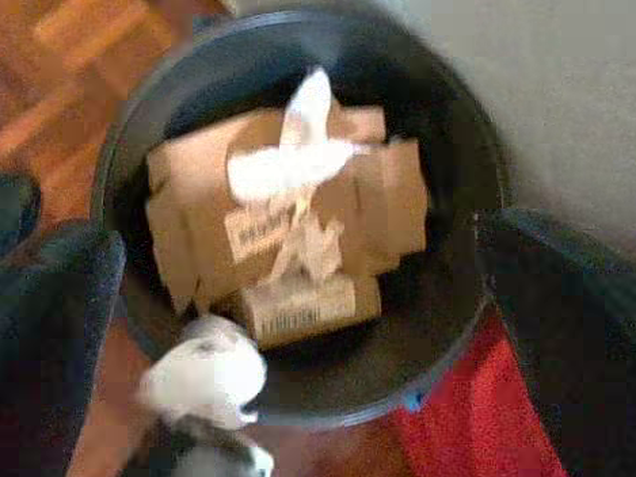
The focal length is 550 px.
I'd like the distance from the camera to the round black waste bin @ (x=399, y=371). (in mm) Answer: 406 mm
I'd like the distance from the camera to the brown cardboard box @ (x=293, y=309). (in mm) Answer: 485 mm
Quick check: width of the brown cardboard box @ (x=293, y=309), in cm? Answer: 5.5 cm
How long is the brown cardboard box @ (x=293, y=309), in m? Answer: 0.127 m
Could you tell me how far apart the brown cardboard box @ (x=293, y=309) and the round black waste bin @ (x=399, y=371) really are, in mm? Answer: 116 mm
